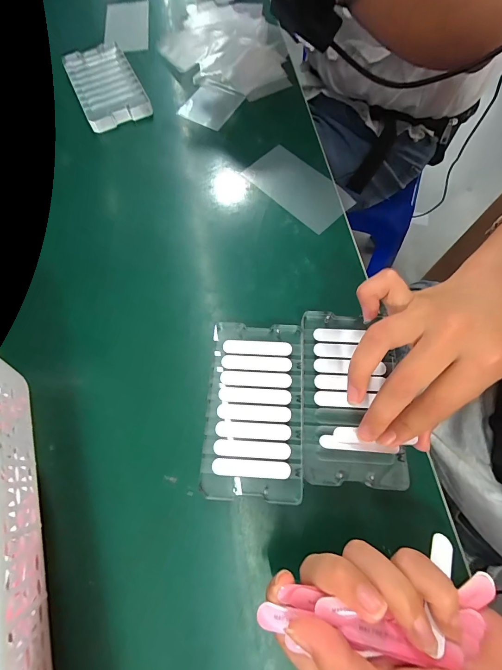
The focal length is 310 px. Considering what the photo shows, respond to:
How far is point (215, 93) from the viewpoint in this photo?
1.135 ft

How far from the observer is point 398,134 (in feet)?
1.715

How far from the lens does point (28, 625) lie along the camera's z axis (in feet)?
0.535

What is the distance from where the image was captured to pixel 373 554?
6.07 inches

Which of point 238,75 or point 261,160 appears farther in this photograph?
point 238,75

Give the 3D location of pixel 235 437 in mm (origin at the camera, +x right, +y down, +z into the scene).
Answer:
(-11, 71, 212)

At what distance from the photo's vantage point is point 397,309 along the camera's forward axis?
0.198 m

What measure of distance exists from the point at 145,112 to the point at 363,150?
0.372m

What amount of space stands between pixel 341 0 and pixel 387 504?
1.410 ft

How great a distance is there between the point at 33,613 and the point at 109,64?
503 mm

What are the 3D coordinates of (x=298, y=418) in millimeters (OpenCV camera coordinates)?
(34, 58, 215)

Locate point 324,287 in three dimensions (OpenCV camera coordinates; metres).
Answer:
(0.063, -0.040, 0.263)

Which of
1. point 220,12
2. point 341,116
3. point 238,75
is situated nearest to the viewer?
point 238,75

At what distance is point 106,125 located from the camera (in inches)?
12.68

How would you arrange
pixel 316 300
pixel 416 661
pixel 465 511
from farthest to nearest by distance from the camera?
pixel 465 511, pixel 316 300, pixel 416 661

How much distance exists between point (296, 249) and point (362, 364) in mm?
134

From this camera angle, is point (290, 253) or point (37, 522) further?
point (290, 253)

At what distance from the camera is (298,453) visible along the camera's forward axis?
207mm

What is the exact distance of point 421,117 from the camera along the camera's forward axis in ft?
1.618

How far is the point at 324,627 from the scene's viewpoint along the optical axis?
0.136 meters

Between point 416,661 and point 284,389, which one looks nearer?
point 416,661

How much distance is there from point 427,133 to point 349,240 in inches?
16.21

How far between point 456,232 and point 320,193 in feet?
3.266
